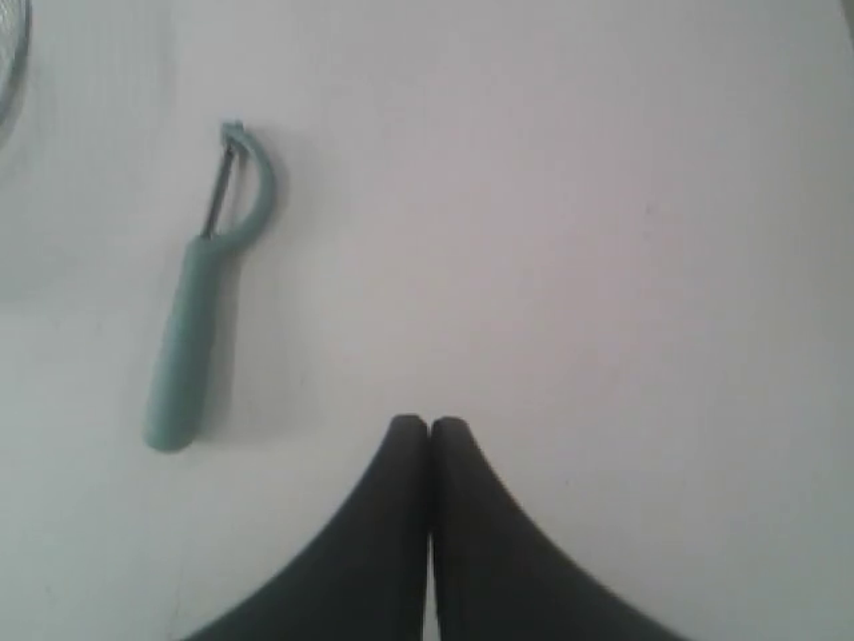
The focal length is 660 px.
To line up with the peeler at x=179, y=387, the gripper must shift left.
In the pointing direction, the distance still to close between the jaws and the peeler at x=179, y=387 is 15.7 cm.
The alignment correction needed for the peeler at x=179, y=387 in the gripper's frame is 10.6 cm left and 6.9 cm down.
